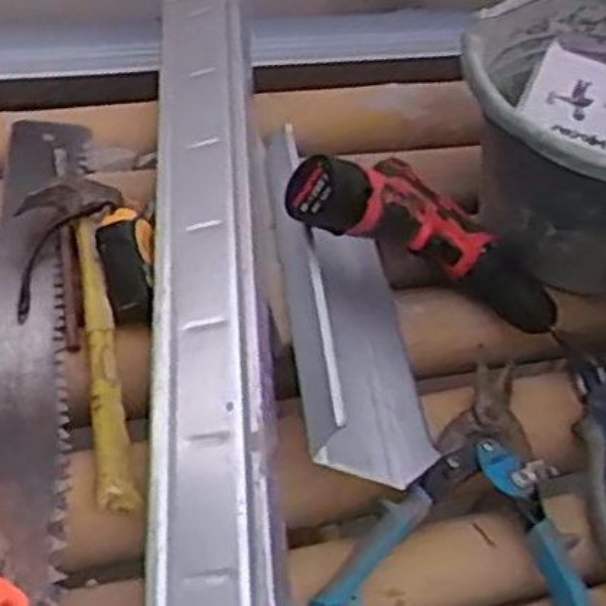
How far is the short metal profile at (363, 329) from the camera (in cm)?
70.8
